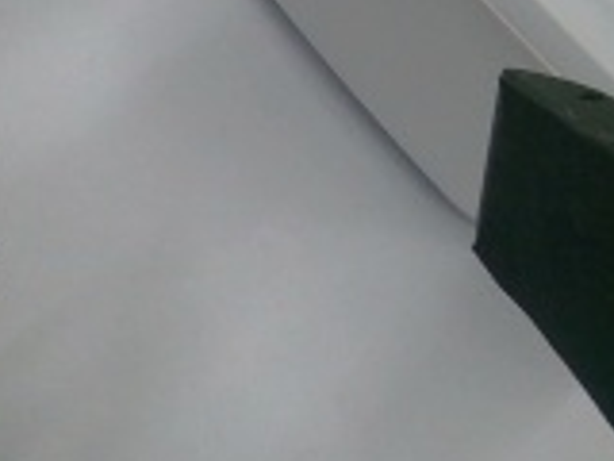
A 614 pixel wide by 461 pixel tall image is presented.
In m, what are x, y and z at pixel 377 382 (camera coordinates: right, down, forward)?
(0.014, 0.031, 0.180)

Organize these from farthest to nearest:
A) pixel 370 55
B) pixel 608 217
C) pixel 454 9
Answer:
pixel 370 55 → pixel 454 9 → pixel 608 217

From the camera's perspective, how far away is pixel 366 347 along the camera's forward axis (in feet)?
0.596

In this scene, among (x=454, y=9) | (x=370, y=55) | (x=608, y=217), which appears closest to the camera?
(x=608, y=217)

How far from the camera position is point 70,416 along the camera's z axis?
15.3cm

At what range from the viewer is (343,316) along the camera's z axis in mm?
182

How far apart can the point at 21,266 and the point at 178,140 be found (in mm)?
45

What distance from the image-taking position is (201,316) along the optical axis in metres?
0.169

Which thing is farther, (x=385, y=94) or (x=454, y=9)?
(x=385, y=94)

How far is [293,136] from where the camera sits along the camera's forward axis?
19.3 cm

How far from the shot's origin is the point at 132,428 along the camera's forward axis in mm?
157

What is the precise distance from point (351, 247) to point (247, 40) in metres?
0.055

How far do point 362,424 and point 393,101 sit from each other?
69mm

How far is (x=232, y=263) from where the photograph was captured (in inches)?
6.94

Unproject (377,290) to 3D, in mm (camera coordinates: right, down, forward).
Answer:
(15, 13, 187)

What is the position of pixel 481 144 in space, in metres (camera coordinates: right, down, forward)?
(0.035, -0.018, 0.178)

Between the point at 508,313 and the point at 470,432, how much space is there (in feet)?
0.097

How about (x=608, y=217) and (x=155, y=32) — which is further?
(x=155, y=32)

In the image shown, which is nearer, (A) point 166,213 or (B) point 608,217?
(B) point 608,217

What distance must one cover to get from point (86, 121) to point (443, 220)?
0.280 feet

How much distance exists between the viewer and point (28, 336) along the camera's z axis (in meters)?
0.154

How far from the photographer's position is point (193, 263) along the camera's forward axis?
17.3 centimetres

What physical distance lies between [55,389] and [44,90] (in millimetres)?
64
